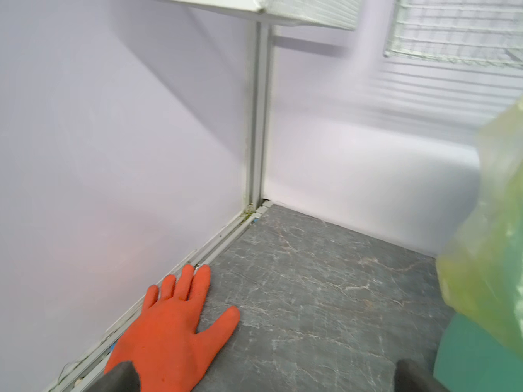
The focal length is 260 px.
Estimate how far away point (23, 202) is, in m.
0.226
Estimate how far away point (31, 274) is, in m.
0.246
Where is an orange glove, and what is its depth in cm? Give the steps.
Position in the image: (169, 353)
Opposite edges: (136, 319), (207, 367)
Size in pixels = sqrt((207 - 136)^2 + (367 - 319)^2) = 86 px
Real size ≈ 9.3 cm
Distance = focal length * real size / size in pixels = 260 * 9.3 / 86 = 28.1 cm
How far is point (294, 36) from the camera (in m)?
0.421
